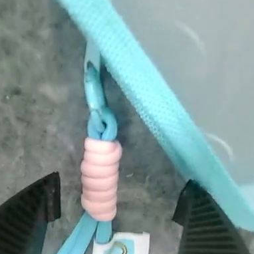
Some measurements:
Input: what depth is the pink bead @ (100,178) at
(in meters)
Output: 0.121 m
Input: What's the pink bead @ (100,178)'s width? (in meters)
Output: 0.015 m
